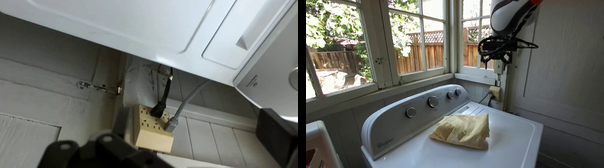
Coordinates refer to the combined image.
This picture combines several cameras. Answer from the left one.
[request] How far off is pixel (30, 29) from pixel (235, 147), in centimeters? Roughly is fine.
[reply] approximately 75 centimeters
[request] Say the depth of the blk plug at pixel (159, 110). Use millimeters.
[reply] approximately 546 millimeters
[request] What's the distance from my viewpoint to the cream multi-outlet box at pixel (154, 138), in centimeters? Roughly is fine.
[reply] approximately 52 centimeters
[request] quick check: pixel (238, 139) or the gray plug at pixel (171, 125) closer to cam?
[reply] the gray plug at pixel (171, 125)
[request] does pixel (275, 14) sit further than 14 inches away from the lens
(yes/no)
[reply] yes
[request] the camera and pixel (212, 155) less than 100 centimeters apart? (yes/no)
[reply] yes
